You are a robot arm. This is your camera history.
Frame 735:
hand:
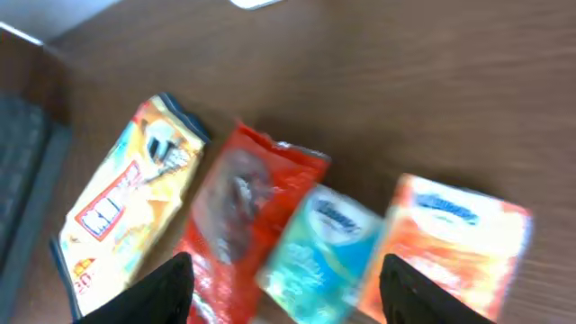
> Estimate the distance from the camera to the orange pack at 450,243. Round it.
It's about 13 cm away.
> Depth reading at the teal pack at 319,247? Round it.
Roughly 16 cm.
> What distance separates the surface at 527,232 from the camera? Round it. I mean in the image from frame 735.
The depth is 14 cm.
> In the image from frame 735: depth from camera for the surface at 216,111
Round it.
Depth: 30 cm.
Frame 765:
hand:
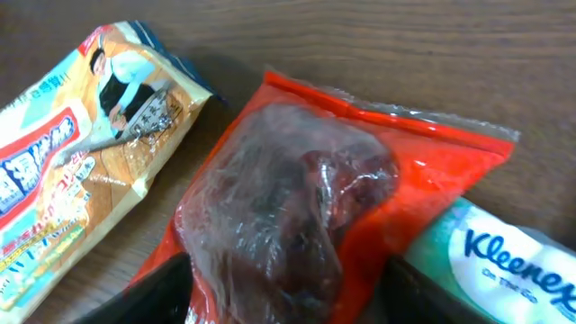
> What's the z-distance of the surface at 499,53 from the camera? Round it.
I'd say 13 cm.
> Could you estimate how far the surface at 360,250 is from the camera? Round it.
9 cm, roughly.
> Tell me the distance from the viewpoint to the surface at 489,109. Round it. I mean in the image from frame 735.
About 16 cm.
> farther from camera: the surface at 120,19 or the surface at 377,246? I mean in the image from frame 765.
the surface at 120,19
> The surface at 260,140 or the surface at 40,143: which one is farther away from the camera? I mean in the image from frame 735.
The surface at 40,143 is deeper.
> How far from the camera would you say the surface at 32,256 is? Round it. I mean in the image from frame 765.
It's roughly 14 cm from the lens.
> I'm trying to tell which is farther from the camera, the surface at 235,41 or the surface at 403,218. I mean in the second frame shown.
The surface at 235,41 is further.
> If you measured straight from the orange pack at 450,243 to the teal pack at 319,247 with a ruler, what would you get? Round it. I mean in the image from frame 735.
Straight line: 6 cm.
